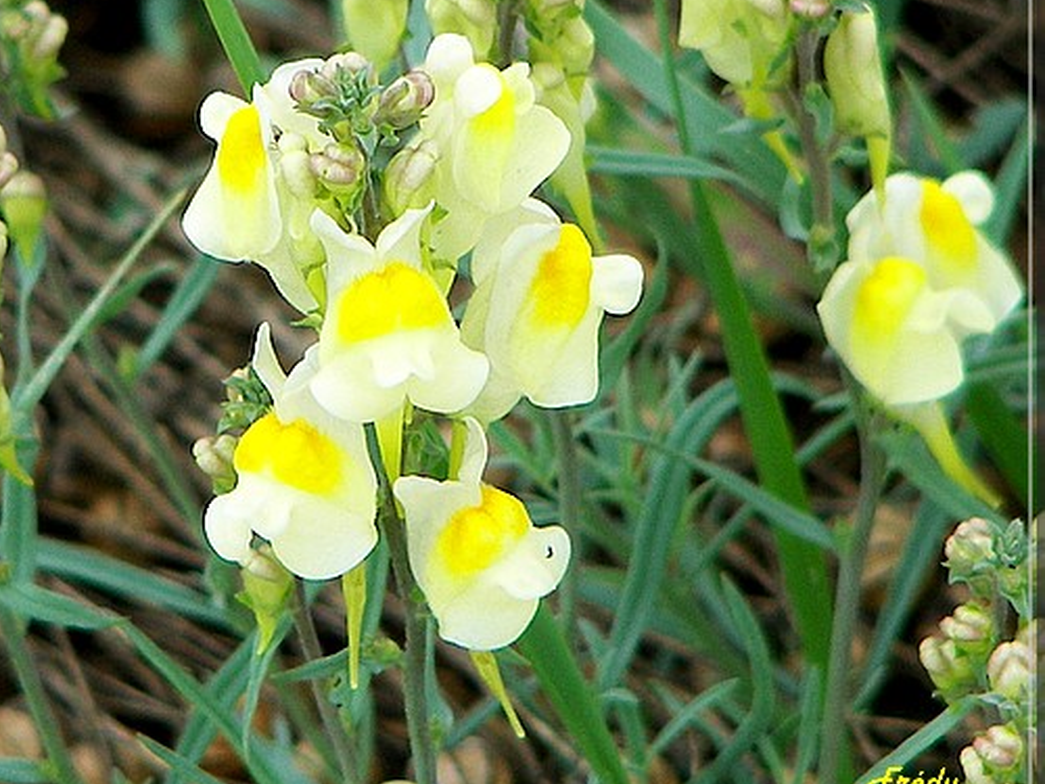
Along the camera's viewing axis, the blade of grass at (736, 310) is 0.239 m out.
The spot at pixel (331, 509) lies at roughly 0.191 m from the camera.
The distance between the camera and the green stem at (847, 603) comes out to 0.227 m.
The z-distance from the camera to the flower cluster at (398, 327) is 0.186 m.
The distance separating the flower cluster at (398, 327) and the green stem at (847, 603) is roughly 0.060 m.
